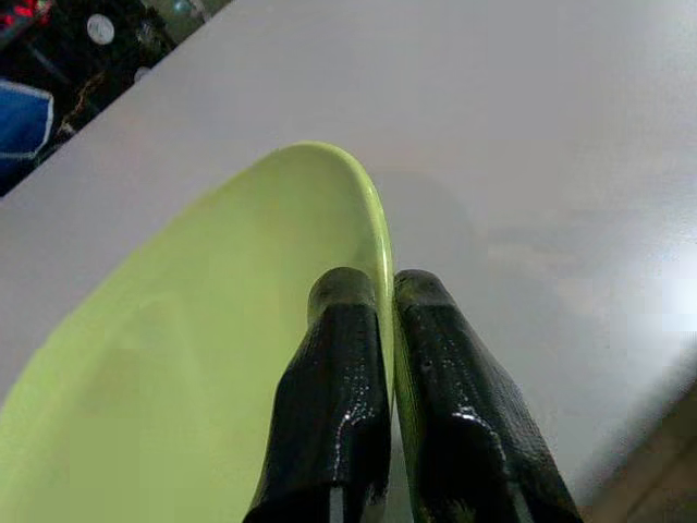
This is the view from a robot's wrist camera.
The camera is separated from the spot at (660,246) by 0.130m.
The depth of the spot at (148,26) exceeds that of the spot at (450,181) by 0.695m.
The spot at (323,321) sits 0.076m from the camera.
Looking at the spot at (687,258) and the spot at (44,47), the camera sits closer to the spot at (687,258).
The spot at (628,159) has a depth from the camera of 0.153m.
